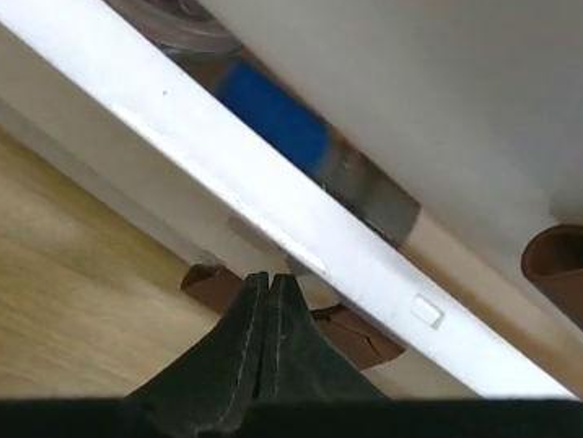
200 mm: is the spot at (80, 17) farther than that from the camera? no
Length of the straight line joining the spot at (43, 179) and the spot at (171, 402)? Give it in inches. 7.3 in
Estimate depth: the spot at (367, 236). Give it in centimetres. 12.1 cm
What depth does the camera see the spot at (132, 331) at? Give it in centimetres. 25.8 cm
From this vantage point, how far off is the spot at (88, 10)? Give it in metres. 0.100 m
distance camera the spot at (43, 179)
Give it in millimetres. 241 mm
